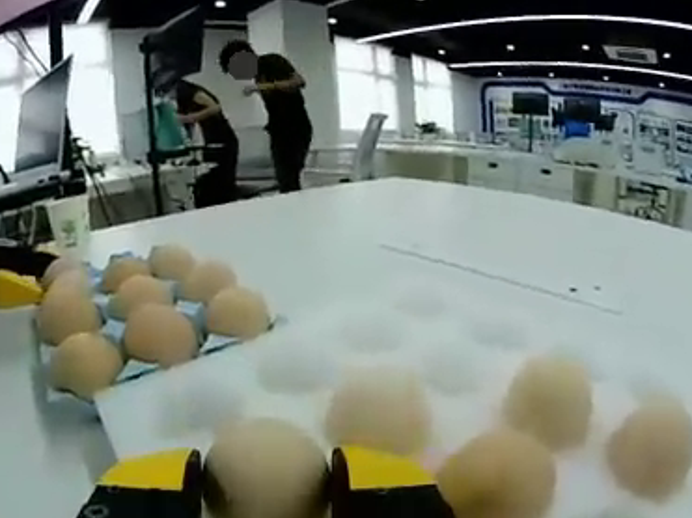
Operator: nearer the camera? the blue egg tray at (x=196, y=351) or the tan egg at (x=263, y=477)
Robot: That would be the tan egg.
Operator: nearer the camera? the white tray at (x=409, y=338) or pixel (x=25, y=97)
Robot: That would be the white tray at (x=409, y=338).
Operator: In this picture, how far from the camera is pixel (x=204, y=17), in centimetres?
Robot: Looks like 148.3 centimetres.
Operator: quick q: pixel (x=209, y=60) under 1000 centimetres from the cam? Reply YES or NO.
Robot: YES.
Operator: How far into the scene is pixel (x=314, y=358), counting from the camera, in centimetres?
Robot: The depth is 19.3 centimetres.
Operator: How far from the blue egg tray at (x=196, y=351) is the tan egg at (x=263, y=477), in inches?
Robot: I'd say 4.7 inches.
